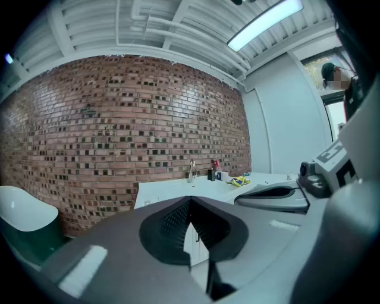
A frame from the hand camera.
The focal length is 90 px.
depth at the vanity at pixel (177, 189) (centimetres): 76.0
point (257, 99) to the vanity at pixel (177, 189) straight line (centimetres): 208.9
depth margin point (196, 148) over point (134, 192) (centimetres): 32.1
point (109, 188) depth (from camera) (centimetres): 61.9
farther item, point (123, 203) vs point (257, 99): point (257, 99)
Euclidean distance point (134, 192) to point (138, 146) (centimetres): 44.2
